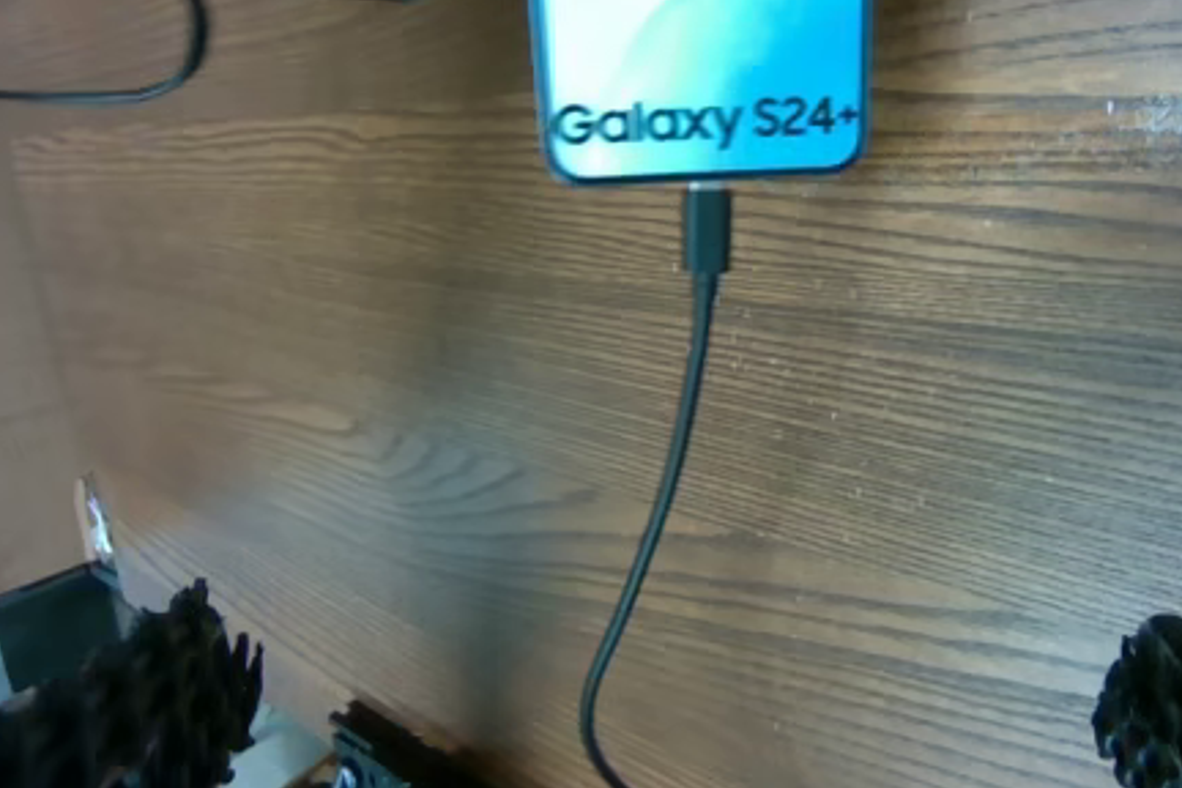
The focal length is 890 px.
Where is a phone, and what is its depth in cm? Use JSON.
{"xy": [704, 1], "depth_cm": 19.2}
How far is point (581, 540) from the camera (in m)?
0.392
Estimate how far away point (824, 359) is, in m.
0.295
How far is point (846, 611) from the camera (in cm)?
31.4
